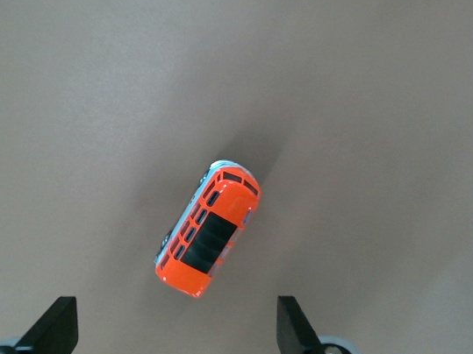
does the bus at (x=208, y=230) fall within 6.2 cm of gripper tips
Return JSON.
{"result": false}

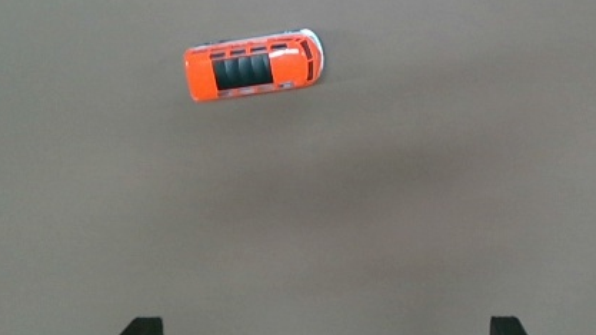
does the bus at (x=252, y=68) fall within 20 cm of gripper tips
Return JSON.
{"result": false}

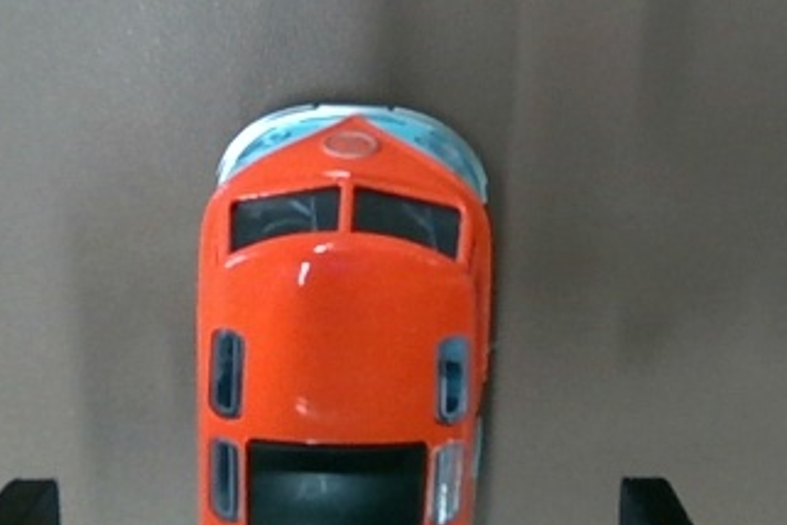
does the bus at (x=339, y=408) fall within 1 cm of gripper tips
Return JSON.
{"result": false}

